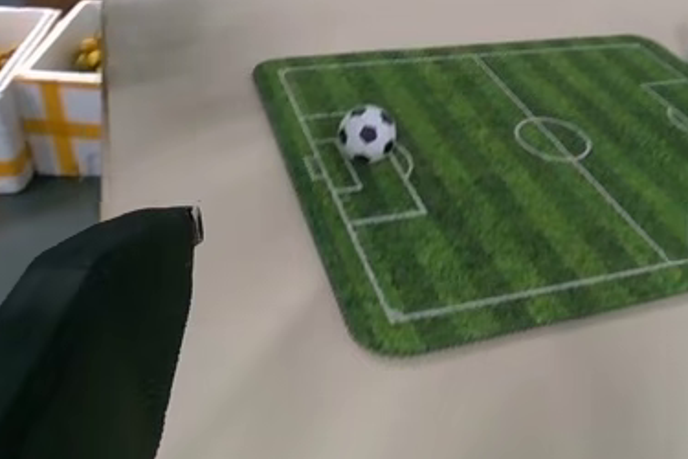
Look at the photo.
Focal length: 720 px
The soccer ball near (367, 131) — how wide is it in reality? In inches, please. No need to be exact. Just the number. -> 1
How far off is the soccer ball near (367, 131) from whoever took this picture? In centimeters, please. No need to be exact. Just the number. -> 28
